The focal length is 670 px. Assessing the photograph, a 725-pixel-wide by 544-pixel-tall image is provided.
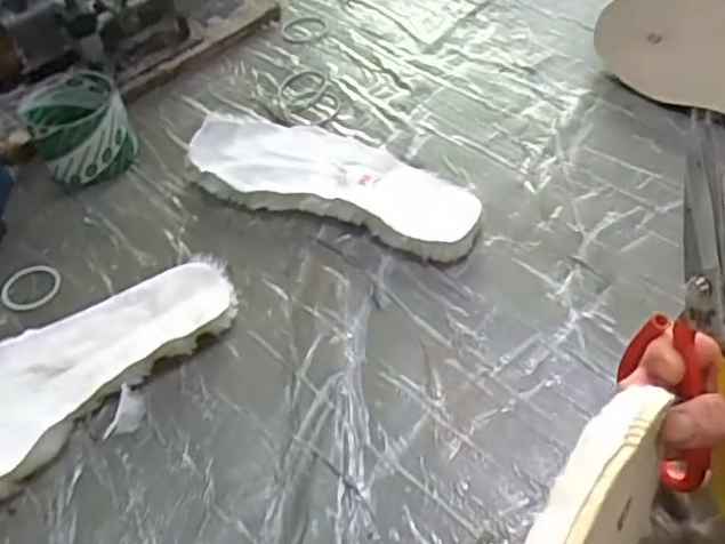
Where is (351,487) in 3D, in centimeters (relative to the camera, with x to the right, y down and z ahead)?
(-0.6, 12.1, 38.0)

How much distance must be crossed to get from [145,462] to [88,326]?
10.7 cm

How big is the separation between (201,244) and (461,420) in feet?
0.79

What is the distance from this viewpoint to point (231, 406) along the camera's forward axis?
1.398 feet

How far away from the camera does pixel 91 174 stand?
57.5 cm

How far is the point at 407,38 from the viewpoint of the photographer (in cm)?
67.2

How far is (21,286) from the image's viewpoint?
0.50m

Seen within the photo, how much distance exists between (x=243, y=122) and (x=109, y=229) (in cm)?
14.5

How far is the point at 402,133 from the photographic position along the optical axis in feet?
1.91

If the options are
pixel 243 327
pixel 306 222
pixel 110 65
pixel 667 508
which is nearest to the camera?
pixel 667 508

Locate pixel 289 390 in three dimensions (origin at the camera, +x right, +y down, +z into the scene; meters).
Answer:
(-0.046, 0.075, 0.426)

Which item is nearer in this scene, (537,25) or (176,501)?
(176,501)

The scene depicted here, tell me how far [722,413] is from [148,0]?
59.9cm

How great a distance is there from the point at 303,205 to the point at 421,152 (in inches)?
4.67

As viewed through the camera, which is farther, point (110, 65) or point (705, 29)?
point (110, 65)

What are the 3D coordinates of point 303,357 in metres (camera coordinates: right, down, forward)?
(-0.039, 0.055, 0.440)

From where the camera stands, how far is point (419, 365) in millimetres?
433

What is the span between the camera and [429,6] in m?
0.70

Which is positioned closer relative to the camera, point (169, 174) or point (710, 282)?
point (710, 282)

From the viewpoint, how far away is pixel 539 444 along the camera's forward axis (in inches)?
15.35

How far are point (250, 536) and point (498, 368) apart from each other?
179 mm

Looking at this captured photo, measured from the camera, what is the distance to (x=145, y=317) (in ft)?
1.52

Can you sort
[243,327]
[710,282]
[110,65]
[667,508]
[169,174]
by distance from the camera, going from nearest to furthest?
[710,282] < [667,508] < [243,327] < [169,174] < [110,65]
